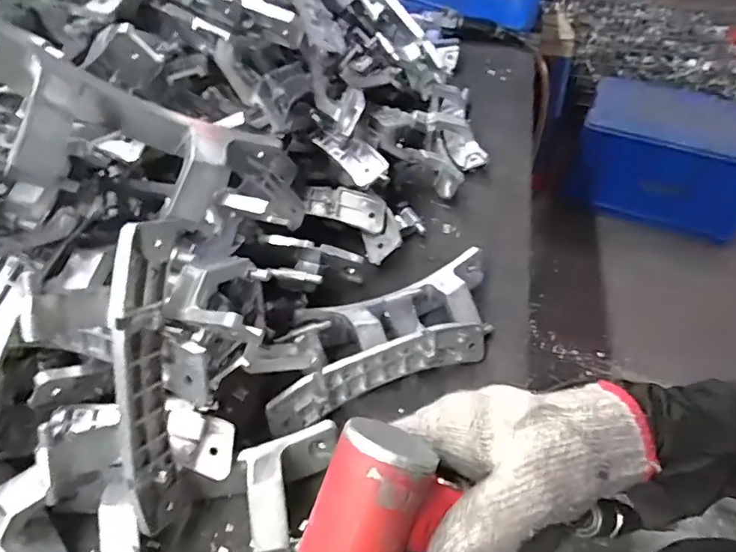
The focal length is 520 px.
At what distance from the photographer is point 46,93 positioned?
0.23 metres

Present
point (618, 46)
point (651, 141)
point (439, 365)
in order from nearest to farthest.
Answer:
point (439, 365), point (651, 141), point (618, 46)

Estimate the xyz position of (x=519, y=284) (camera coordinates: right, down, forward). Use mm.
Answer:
(126, 7, 438)

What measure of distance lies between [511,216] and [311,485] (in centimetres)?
30.6

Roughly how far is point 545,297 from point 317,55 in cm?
128.0

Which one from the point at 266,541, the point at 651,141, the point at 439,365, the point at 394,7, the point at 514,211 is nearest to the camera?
the point at 266,541

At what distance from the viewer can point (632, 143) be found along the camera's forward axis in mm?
1673

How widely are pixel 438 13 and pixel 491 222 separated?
0.43 meters

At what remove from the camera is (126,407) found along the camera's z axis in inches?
9.22

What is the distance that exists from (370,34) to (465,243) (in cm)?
24.4

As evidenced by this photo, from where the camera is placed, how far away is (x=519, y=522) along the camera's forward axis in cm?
21.8

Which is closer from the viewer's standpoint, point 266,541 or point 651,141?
point 266,541

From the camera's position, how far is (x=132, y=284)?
0.750 ft

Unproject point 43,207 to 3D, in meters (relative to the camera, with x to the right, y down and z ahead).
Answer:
(-0.164, -0.035, 0.263)

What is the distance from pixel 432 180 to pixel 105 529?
15.42 inches

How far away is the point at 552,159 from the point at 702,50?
133.4cm

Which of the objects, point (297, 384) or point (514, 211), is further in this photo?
point (514, 211)

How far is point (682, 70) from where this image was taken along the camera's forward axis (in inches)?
88.65

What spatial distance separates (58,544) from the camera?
0.26 m

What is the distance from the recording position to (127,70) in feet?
0.97

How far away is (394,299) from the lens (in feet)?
1.21

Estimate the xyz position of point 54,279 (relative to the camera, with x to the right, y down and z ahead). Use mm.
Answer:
(-170, 2, 281)

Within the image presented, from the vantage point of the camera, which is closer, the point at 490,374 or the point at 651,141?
the point at 490,374
